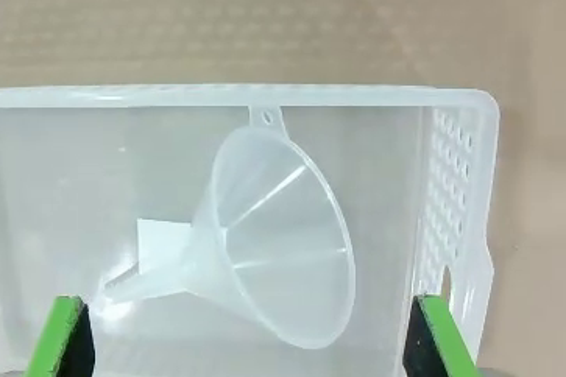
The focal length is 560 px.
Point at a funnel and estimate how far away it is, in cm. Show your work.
Location: (267, 256)
Edge pixels: (198, 209), (343, 327)
Size in the image = √((343 - 198)² + (327 - 209)²) = 187 px
Actual size ≈ 10.7 cm
Depth = focal length · actual size / size in the image = 560 · 10.7 / 187 = 32.0 cm
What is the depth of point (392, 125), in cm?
27.0
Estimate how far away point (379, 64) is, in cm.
26.3
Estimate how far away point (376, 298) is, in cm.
29.9
